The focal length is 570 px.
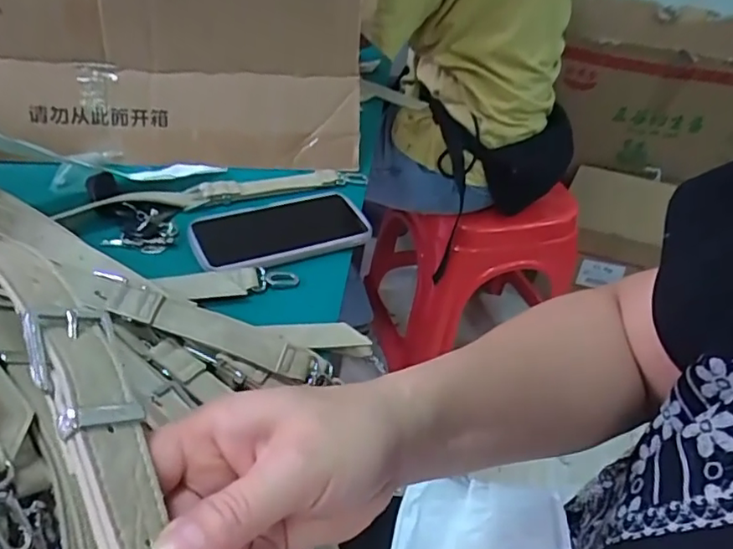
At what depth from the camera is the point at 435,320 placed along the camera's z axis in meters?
1.20

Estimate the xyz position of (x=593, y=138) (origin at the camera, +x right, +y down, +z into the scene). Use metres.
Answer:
(0.540, -0.324, 1.381)

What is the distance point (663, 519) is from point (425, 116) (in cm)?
82.9

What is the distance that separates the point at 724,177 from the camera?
29.7 cm

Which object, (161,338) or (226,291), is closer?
(161,338)

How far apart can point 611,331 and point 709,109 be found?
1.21 meters

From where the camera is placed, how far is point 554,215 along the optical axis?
3.555ft

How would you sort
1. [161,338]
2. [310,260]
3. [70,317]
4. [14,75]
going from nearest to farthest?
[70,317] → [161,338] → [310,260] → [14,75]

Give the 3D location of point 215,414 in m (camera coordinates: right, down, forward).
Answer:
(-0.056, 0.052, 0.212)

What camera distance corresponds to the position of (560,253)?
3.676 ft

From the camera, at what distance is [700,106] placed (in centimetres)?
128.4

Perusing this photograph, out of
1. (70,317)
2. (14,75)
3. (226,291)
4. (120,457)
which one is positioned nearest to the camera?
(120,457)

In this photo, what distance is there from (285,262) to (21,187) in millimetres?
310

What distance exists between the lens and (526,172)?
989 millimetres

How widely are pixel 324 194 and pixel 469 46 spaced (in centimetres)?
39.2

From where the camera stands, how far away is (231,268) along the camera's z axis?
0.51 meters

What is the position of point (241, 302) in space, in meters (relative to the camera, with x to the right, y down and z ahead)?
(-0.109, 0.024, 0.498)

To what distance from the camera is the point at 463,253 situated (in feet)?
3.55

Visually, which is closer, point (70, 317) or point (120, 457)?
point (120, 457)

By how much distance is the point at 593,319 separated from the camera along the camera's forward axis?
0.34m

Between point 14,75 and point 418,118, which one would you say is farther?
point 418,118

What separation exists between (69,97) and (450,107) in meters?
0.58

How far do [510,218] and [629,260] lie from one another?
0.60m
